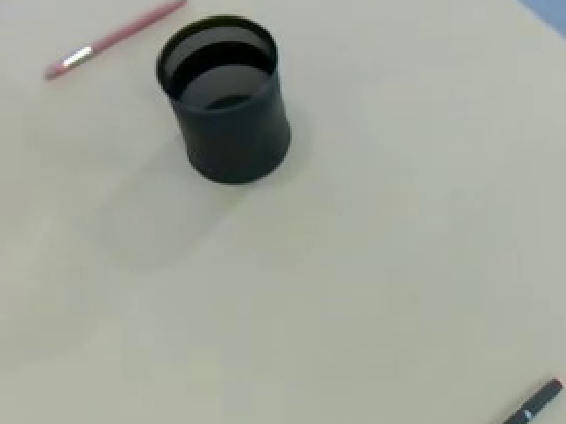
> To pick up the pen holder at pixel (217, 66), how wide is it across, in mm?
Close to 71mm.
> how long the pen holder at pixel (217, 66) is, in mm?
It measures roughly 124mm.
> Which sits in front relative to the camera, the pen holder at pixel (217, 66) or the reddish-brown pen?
The pen holder, I think.
